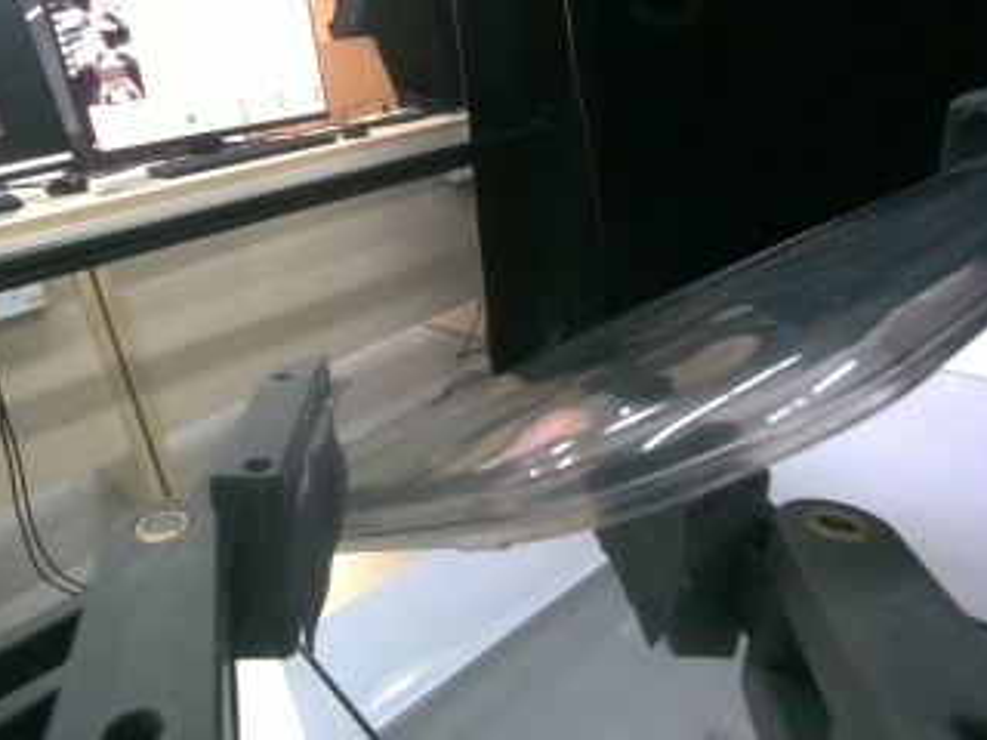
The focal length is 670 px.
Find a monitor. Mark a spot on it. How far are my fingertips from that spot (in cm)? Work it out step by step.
Where the fingertips would meet: at (452, 415), depth ≈ 11.4 cm
Monitor: at (183, 72), depth ≈ 151.4 cm
Ahead = object depth - fingertip depth = 151.4 - 11.4 = 140.0 cm
Right of the fingertips ≈ -49.2 cm
Down from the fingertips ≈ -68.6 cm
Total distance = √(ahead² + right² + down²) = √(140.0² + (-49.2)² + (-68.6)²) = 163.5 cm
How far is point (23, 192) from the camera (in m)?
1.378
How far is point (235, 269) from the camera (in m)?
1.419
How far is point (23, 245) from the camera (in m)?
0.894
